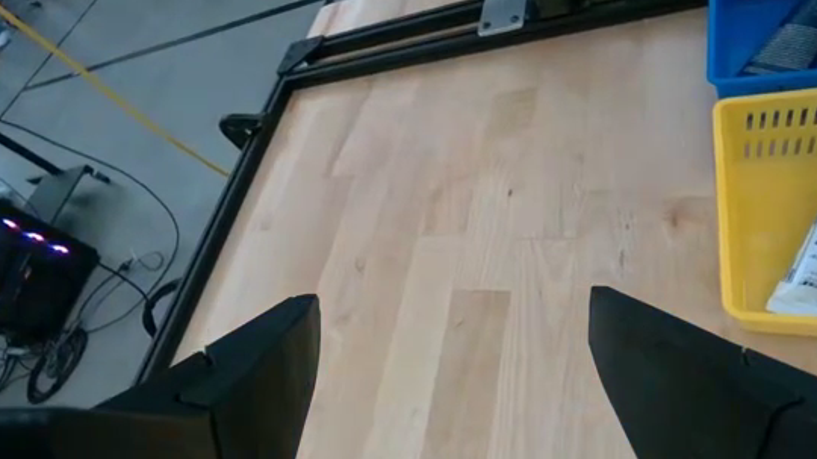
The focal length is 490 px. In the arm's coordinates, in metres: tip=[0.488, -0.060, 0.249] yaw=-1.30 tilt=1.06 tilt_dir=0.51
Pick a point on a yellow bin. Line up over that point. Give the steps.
Yellow bin: at (792, 137)
Spot straight below the gripper: below the image
Offset right in the image ≈ 0.178 m
Offset up in the image ≈ 0.187 m
Image right, in the arm's axes = (cos(yaw), sin(yaw)) = (cos(-1.30), sin(-1.30)) = (0.267, -0.964)
Image up, in the arm's axes = (-sin(yaw), cos(yaw)) = (0.964, 0.267)
Move = offset right · image right + offset up · image up = 0.178 · (0.267, -0.964) + 0.187 · (0.964, 0.267) = (0.228, -0.122) m
Goal = tip + move = (0.488, -0.060) + (0.228, -0.122) = (0.716, -0.182) m
Distance to move = √(0.228² + (-0.122)²) = 0.259 m
Lined up already (within 0.02 m)? 0.259 ≥ 0.02, so no
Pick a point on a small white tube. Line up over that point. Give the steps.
Small white tube: at (816, 291)
Spot straight below the gripper: below the image
Offset right in the image ≈ 0.150 m
Offset up in the image ≈ 0.087 m
Image right, in the arm's axes = (cos(yaw), sin(yaw)) = (cos(-1.30), sin(-1.30)) = (0.267, -0.964)
Image up, in the arm's axes = (-sin(yaw), cos(yaw)) = (0.964, 0.267)
Move = offset right · image right + offset up · image up = 0.150 · (0.267, -0.964) + 0.087 · (0.964, 0.267) = (0.124, -0.121) m
Goal = tip + move = (0.488, -0.060) + (0.124, -0.121) = (0.612, -0.181) m
Distance to move = √(0.124² + (-0.121)²) = 0.173 m
Lined up already (within 0.02 m)? 0.173 ≥ 0.02, so no
